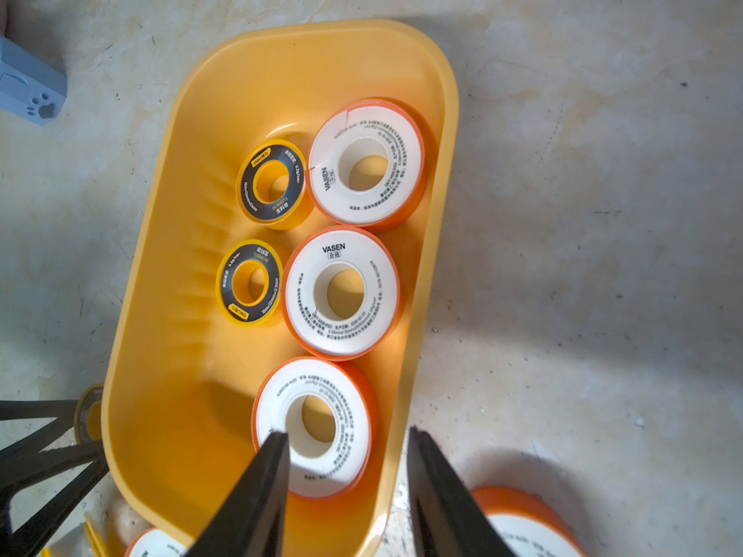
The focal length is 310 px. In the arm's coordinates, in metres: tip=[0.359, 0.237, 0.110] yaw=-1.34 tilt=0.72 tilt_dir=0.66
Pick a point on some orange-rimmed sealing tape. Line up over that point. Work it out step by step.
Orange-rimmed sealing tape: at (338, 337)
Where the gripper would land: (391, 394)
Offset right in the picture ≈ -0.024 m
Offset up in the picture ≈ 0.030 m
Picture right, in the arm's axes = (cos(yaw), sin(yaw)) = (cos(-1.34), sin(-1.34)) = (0.229, -0.973)
Picture up, in the arm's axes = (-sin(yaw), cos(yaw)) = (0.973, 0.229)
Move = offset right * picture right + offset up * picture up = -0.024 * (0.229, -0.973) + 0.030 * (0.973, 0.229) = (0.024, 0.030) m
Target = tip + move = (0.359, 0.237) + (0.024, 0.030) = (0.383, 0.267) m
Distance to move = sqrt(0.024^2 + 0.030^2) = 0.038 m
Lined up before the move (within 0.02 m)? 0.038 >= 0.02, so no
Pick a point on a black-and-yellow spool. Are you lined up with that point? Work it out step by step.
Black-and-yellow spool: at (276, 204)
Where the gripper would land: (391, 394)
Offset right in the picture ≈ -0.069 m
Offset up in the picture ≈ 0.112 m
Picture right, in the arm's axes = (cos(yaw), sin(yaw)) = (cos(-1.34), sin(-1.34)) = (0.229, -0.973)
Picture up, in the arm's axes = (-sin(yaw), cos(yaw)) = (0.973, 0.229)
Move = offset right * picture right + offset up * picture up = -0.069 * (0.229, -0.973) + 0.112 * (0.973, 0.229) = (0.093, 0.093) m
Target = tip + move = (0.359, 0.237) + (0.093, 0.093) = (0.452, 0.330) m
Distance to move = sqrt(0.093^2 + 0.093^2) = 0.132 m
Lined up (within 0.02 m)? 0.132 >= 0.02, so no
